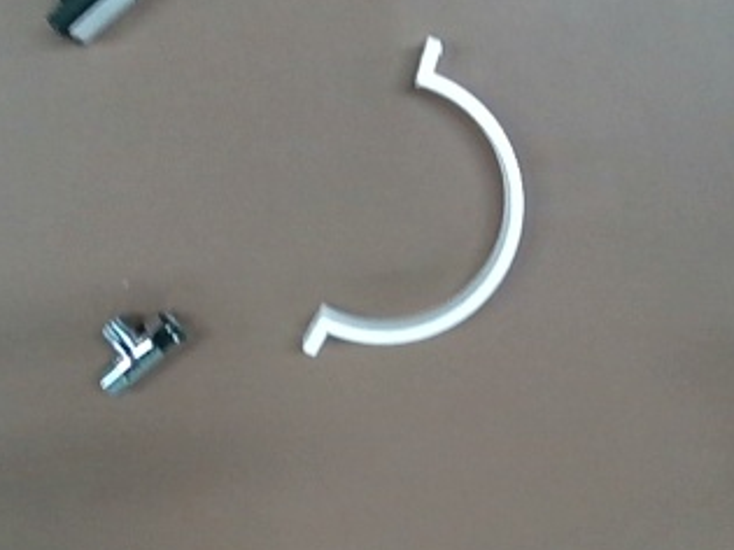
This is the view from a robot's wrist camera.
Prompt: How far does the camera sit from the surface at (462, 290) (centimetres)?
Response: approximately 54.9 centimetres

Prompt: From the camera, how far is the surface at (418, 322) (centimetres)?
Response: approximately 54.3 centimetres

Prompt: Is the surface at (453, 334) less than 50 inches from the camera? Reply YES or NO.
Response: YES

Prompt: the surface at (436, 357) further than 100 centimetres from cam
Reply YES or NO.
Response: NO

